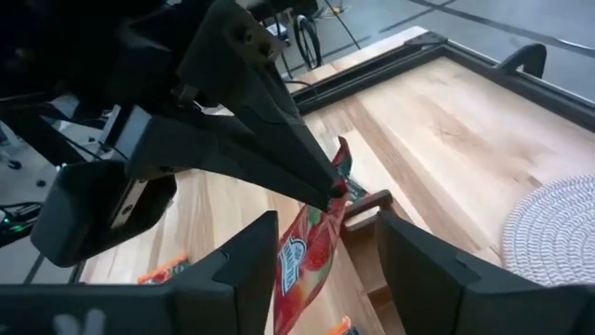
How far must the end effector travel sideways and vertically to aim directly at the red tea bag at (304, 251) (meters)? A rough figure will do.
0.01 metres to the left / 0.02 metres down
Along the gripper's forward direction, how far do the fingertips have left to the red tea bag at (304, 251) (meters)? A rough figure will do.
0.01 metres
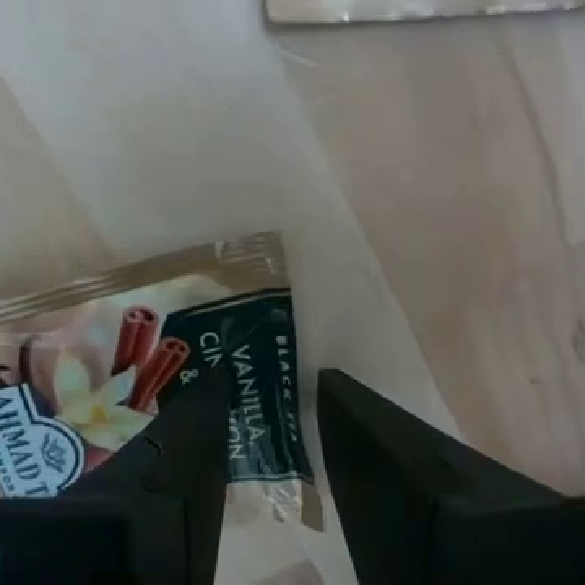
How far must the end effector travel sideways and vertically to aim directly at the tan sachet at (99, 382)?
A: 0.04 metres to the right / 0.00 metres up
B: 0.04 metres to the left / 0.00 metres up
B: 0.04 metres to the left / 0.00 metres up
